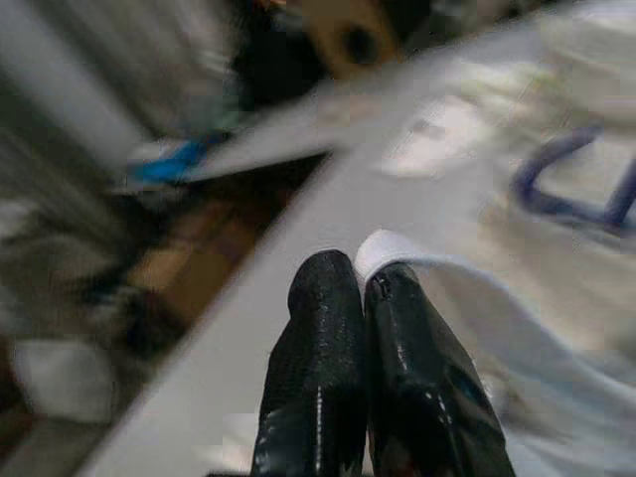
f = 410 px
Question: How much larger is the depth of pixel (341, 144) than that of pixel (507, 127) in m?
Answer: 0.285m

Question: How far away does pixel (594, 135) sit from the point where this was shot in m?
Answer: 0.368m

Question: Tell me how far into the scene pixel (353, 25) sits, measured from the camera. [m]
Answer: 0.977m

